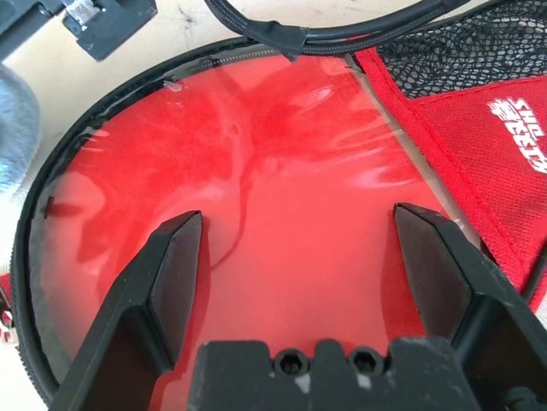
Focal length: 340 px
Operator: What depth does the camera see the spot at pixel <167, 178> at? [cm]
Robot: 14.3 centimeters
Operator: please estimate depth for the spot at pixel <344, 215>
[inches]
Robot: 5.3 inches
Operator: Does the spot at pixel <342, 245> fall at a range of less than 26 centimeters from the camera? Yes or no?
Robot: Yes
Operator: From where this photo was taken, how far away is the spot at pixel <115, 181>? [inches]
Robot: 5.6 inches
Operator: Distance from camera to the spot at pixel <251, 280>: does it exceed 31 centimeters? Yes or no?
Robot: No
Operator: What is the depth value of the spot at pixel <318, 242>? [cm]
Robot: 13.0 centimeters
